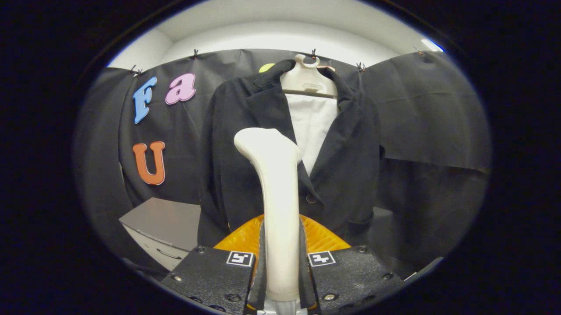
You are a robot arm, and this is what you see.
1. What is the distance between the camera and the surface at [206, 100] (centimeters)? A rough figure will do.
58cm
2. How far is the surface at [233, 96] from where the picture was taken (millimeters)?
237mm
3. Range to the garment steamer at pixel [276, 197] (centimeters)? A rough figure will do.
11cm
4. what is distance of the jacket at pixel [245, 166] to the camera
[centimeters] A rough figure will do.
23cm
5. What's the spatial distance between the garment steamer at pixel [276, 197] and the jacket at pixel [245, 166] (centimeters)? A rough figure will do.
14cm
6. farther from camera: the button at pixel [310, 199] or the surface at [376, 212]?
the surface at [376, 212]
